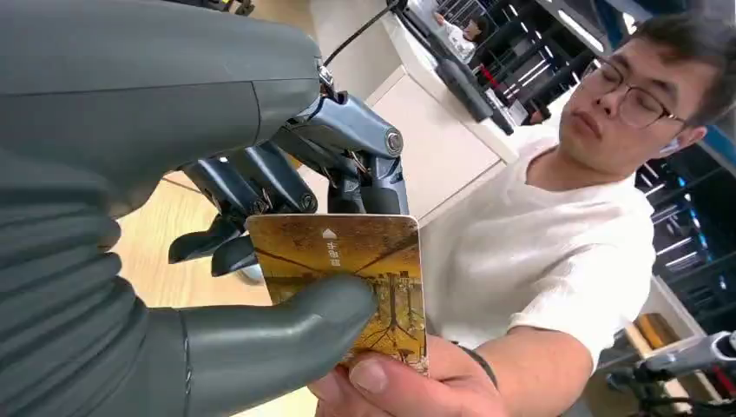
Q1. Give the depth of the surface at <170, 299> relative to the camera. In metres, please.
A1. 0.268 metres

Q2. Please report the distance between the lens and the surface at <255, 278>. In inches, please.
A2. 13.2 inches

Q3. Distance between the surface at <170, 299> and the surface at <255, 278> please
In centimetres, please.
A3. 7.9 centimetres

